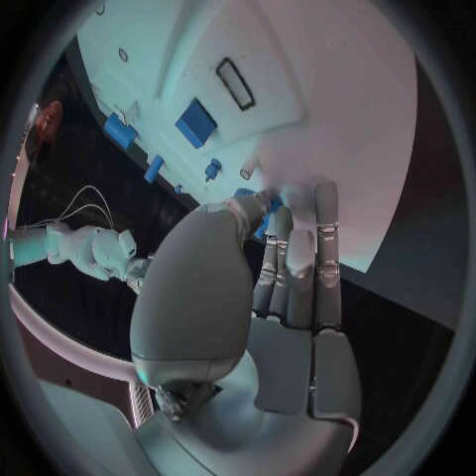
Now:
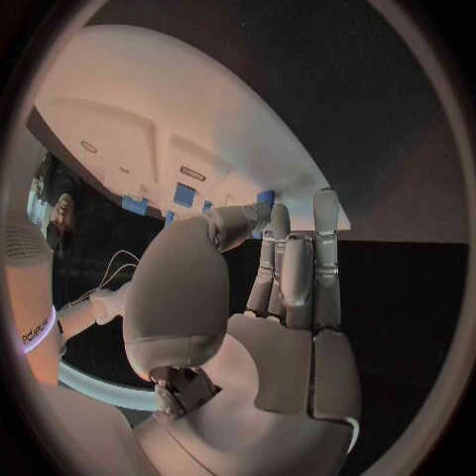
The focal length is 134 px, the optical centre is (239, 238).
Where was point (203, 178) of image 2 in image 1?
[249, 104]
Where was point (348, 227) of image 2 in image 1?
[363, 270]
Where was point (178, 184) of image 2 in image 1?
[195, 102]
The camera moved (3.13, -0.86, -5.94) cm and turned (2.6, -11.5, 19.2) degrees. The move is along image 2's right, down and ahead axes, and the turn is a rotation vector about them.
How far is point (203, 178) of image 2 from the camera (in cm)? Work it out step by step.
In image 1: (249, 104)
Lens distortion: too large to triangulate
Depth ≈ 12.0 cm
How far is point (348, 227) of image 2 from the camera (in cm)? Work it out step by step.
In image 1: (363, 270)
Lens distortion: too large to triangulate
Depth ≈ 15.0 cm
